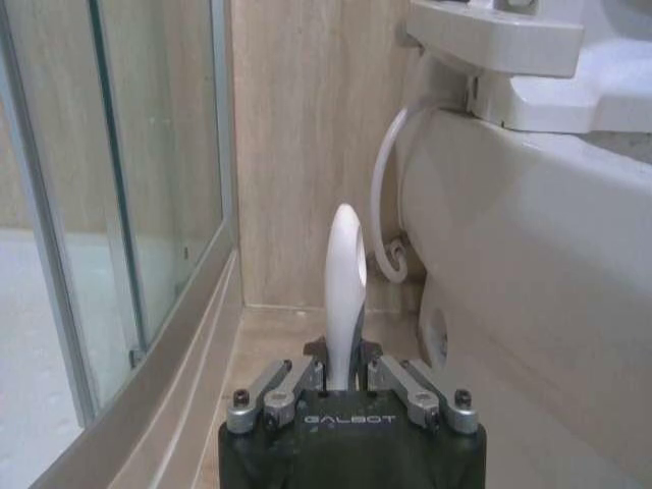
### Tell me the distance from the camera to the spot at pixel (60, 127).
A: 60.1 centimetres
B: 29.9 centimetres
B: 29.9 centimetres

### Distance of the spot at pixel (344, 98) from the lens?
A: 120.0 centimetres
B: 65.5 centimetres
B: 65.5 centimetres

### What distance is the spot at pixel (502, 251) from the camera at?
A: 25.6 centimetres
B: 35.9 centimetres
B: 35.9 centimetres

